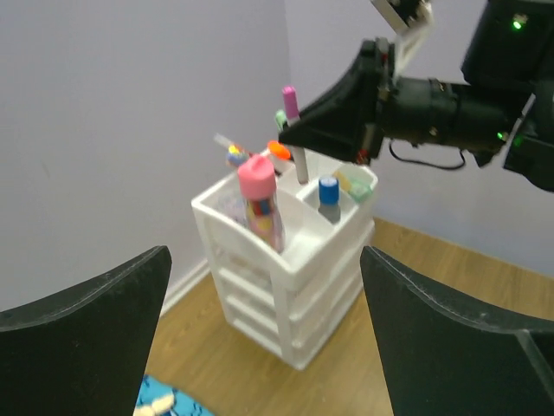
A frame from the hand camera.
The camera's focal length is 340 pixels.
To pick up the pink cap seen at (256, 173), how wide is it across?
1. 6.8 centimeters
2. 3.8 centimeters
2. 3.8 centimeters
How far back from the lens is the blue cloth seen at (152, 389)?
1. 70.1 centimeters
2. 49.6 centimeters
2. 49.6 centimeters
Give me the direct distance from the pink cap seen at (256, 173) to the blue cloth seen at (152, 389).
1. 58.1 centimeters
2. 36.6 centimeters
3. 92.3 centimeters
2. 36.6 centimeters
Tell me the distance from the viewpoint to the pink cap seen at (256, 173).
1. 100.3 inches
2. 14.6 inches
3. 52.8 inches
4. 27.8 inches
2. 14.6 inches
